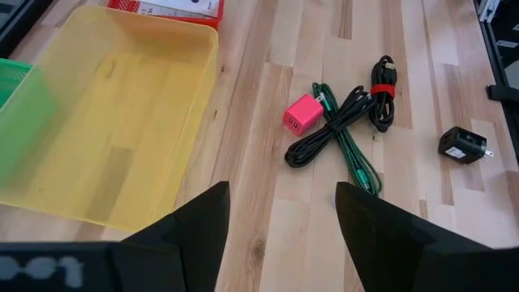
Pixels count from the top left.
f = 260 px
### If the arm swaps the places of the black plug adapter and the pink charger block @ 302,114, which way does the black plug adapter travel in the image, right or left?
Left.

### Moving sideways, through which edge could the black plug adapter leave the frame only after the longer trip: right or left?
Left.

